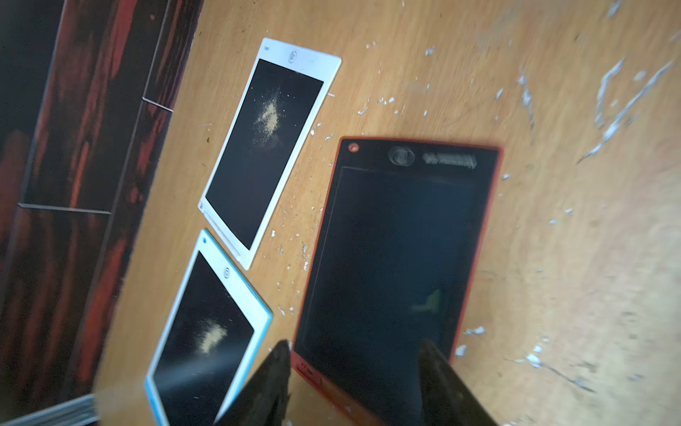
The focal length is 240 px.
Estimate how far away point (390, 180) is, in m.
0.201
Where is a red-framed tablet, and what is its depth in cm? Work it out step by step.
Location: (398, 258)
Edge pixels: (313, 258), (466, 295)
Size in the image = √((466 - 313)² + (295 - 258)²) = 157 px
Physical size ≈ 13.3 cm
Depth = focal length × physical size / size in the image = 240 × 13.3 / 157 = 20.3 cm
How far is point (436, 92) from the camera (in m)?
0.189
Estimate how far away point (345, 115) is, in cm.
23.3
